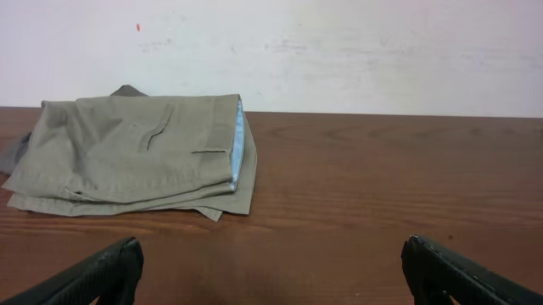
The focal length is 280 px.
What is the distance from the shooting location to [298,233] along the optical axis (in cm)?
32.2

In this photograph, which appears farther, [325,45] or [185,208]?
[325,45]

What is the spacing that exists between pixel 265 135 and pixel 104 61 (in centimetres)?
33.5

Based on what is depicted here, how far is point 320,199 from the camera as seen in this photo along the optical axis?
374 mm

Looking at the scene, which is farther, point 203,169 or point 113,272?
point 203,169

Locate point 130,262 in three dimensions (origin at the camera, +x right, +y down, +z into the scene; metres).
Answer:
(-0.046, 0.035, 0.088)

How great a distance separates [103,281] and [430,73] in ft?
2.215

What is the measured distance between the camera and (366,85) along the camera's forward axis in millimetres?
590

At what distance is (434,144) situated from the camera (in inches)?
20.86

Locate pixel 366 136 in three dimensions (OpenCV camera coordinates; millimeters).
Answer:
(183, -32, 539)

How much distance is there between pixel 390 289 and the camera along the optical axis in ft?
0.880

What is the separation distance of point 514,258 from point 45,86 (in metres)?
0.796

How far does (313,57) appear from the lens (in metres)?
0.548

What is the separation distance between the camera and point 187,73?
542 mm

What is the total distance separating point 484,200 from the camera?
39.5cm

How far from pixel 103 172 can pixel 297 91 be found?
0.390m

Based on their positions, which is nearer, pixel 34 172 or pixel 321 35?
pixel 34 172
